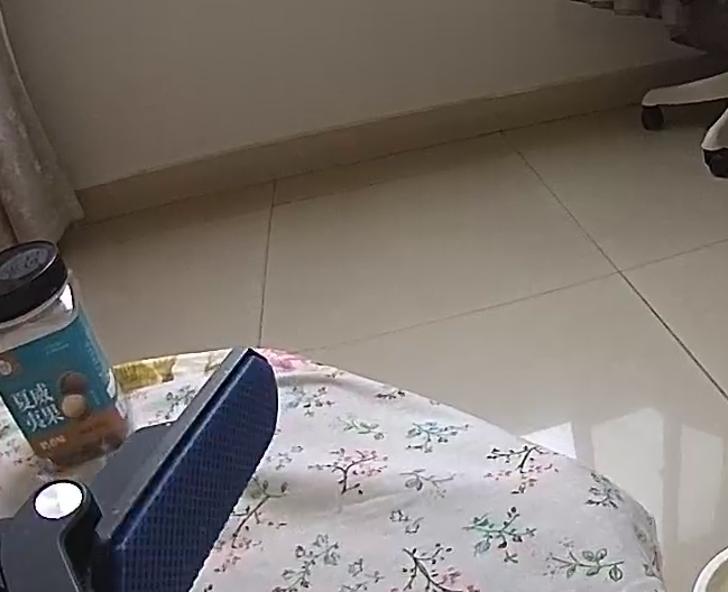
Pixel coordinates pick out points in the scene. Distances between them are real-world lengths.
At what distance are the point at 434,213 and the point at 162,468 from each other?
131.2 centimetres

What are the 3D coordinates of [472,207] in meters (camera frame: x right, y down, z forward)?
(0.217, -0.176, 1.364)

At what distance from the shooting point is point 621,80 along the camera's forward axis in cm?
164.1

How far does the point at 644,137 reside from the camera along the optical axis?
1.47 metres

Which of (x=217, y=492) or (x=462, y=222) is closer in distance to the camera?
(x=217, y=492)

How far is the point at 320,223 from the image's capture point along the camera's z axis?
4.782ft

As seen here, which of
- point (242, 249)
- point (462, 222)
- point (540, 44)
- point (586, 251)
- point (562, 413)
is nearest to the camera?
point (562, 413)

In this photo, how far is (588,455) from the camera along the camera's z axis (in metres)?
0.77

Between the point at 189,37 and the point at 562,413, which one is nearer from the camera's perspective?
the point at 562,413

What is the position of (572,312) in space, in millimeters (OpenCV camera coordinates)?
(308, 27, 1004)

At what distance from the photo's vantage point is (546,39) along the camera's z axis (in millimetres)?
1589

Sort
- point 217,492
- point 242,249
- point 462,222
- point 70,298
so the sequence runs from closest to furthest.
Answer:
point 217,492 < point 70,298 < point 462,222 < point 242,249

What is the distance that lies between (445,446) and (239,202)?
1248 millimetres

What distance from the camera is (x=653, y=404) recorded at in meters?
0.80

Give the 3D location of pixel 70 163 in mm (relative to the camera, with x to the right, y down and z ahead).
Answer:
(-779, -297, 1666)

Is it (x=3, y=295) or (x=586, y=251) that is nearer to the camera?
(x=3, y=295)

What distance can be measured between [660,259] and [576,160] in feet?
1.48

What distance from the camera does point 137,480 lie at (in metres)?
0.09

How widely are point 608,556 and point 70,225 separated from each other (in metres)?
1.59

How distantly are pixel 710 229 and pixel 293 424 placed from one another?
0.88 metres

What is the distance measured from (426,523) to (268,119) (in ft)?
4.56

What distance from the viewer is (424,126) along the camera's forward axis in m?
1.69

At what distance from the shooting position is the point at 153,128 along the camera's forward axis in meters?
1.65
